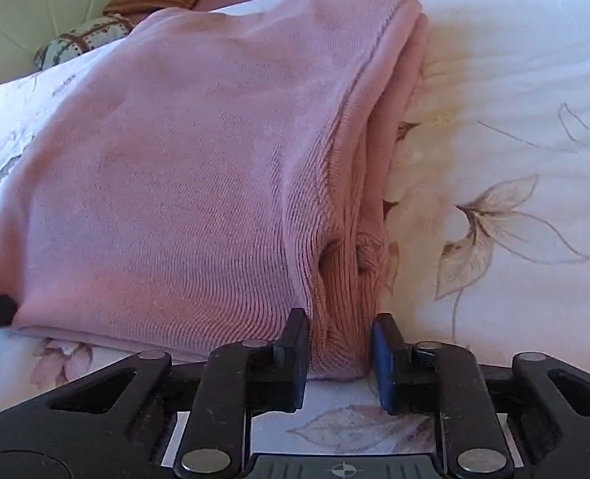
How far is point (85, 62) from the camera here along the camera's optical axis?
0.500 m

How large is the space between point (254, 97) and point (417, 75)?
3.69 inches

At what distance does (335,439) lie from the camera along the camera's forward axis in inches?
5.29

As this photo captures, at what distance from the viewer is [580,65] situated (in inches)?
7.93

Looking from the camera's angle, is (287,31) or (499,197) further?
(287,31)

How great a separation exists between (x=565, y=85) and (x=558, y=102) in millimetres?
15

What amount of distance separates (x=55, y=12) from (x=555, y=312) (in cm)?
186.6

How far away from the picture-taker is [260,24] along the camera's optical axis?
0.286 meters

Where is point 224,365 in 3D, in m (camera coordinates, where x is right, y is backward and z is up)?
(-0.014, -0.090, -0.025)

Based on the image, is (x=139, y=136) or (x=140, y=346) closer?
(x=140, y=346)

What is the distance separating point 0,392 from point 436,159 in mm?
242

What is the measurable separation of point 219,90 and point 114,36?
1379 millimetres

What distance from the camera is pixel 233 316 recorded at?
0.152 m

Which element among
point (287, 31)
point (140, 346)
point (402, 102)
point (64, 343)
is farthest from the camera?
point (287, 31)

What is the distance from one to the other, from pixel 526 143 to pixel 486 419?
153 mm

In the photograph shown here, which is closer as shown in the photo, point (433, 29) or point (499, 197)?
point (499, 197)

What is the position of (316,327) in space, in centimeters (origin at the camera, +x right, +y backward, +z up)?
(0.6, -13.3, -2.5)

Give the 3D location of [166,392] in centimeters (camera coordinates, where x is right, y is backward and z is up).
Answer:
(-2.5, -8.6, -3.0)

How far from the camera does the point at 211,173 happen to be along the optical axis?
18.7 centimetres

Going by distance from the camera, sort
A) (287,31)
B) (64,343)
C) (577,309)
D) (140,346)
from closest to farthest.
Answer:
(577,309) → (140,346) → (64,343) → (287,31)

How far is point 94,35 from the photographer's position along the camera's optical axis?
1.319m

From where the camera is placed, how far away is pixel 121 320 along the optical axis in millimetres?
166

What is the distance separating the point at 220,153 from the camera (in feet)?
0.633
